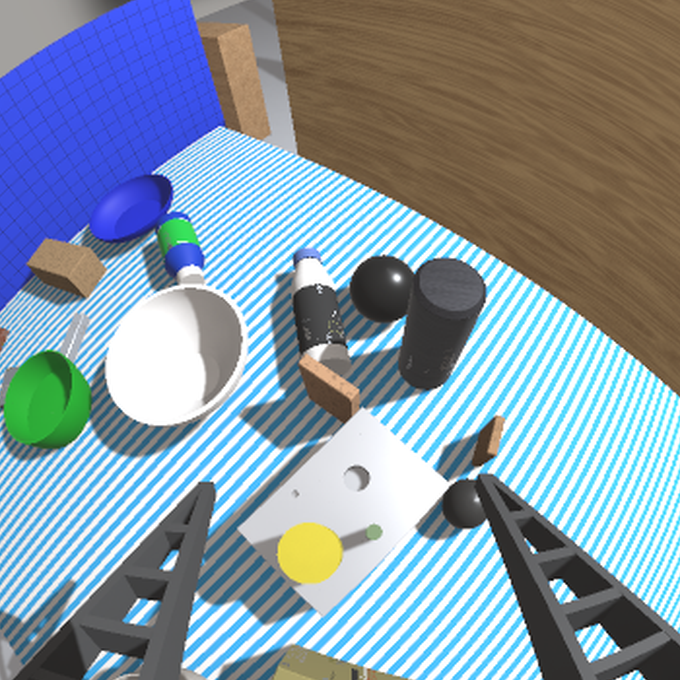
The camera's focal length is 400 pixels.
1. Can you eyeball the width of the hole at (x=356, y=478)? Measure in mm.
19 millimeters
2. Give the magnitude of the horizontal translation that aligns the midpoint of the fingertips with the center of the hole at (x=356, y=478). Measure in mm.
29 millimeters
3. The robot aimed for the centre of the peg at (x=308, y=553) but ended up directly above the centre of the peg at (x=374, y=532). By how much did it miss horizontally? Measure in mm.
41 millimeters
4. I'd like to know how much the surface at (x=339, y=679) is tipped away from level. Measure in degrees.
89°
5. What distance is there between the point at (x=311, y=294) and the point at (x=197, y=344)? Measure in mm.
131 millimeters
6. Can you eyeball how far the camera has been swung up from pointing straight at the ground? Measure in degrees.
29°
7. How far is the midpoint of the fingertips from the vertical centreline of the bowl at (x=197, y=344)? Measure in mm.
210 millimeters
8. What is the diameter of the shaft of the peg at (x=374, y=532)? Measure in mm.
10 millimeters
